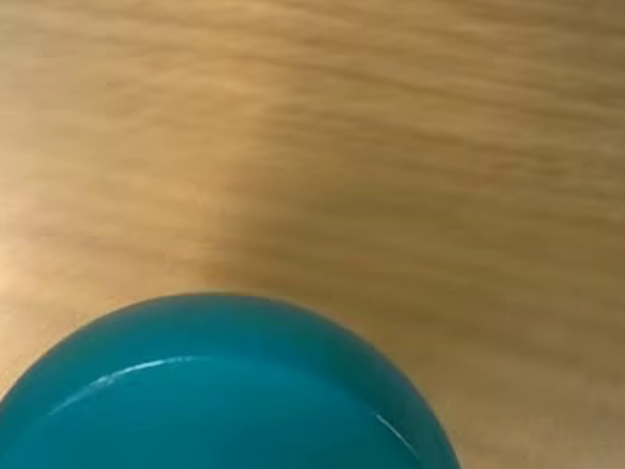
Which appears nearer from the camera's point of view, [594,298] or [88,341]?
[88,341]

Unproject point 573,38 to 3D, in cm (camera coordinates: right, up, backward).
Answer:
(5.1, 3.9, -15.3)

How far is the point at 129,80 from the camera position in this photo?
0.469ft

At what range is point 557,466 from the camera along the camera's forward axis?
17.5cm

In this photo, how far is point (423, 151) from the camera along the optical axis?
15.4 cm

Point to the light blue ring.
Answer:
(216, 434)

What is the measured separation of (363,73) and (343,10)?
13mm

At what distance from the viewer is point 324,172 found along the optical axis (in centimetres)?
15.2

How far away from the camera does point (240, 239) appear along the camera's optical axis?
153mm

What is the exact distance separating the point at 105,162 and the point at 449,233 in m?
0.074

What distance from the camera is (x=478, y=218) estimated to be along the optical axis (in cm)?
15.9

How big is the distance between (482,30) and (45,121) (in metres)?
0.089

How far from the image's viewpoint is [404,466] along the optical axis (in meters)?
0.079

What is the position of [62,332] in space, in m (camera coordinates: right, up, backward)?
(-0.055, -0.021, -0.152)

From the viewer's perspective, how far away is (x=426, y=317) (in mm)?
162

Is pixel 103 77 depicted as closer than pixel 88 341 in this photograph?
No

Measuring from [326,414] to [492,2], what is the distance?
0.102 metres

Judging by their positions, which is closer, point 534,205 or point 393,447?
point 393,447
